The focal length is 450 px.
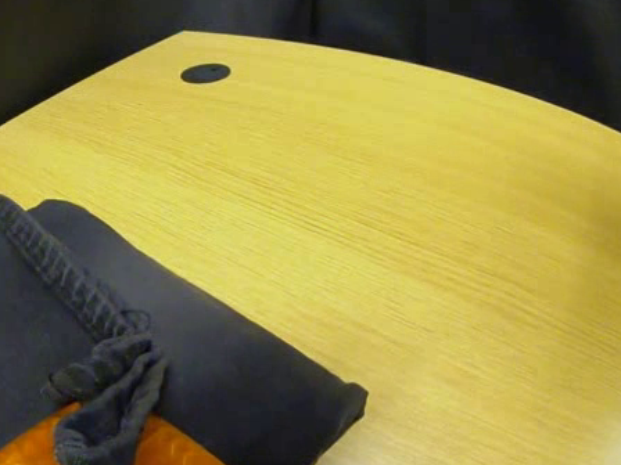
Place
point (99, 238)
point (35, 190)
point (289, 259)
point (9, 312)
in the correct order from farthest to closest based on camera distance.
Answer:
point (35, 190), point (289, 259), point (99, 238), point (9, 312)

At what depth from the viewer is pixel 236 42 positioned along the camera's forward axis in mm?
551

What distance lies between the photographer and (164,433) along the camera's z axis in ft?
0.374

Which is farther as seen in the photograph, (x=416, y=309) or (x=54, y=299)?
(x=416, y=309)

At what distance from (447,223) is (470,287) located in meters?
0.055

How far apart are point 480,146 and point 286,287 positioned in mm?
235

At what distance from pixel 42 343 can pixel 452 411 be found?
0.192m

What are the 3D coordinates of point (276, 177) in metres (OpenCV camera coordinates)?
(-0.023, -0.043, 0.309)

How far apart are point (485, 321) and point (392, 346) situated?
0.193 ft

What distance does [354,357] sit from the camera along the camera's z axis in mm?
207

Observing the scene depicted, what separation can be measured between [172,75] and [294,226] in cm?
30.6

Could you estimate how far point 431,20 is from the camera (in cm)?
76.0

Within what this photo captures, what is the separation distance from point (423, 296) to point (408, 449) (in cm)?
9.2

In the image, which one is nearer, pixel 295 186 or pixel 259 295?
pixel 259 295

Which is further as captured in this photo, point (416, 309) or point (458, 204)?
point (458, 204)

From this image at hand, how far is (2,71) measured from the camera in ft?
1.200

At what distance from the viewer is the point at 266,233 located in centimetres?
26.7

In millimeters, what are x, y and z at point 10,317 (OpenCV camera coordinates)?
(-135, 47, 167)

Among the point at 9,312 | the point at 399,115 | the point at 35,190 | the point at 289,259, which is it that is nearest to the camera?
the point at 9,312

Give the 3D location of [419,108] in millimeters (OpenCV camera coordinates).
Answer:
(113, -127, 407)

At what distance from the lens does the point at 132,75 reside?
1.530 ft

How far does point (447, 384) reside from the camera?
199 millimetres

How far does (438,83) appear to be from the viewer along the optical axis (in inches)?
18.04
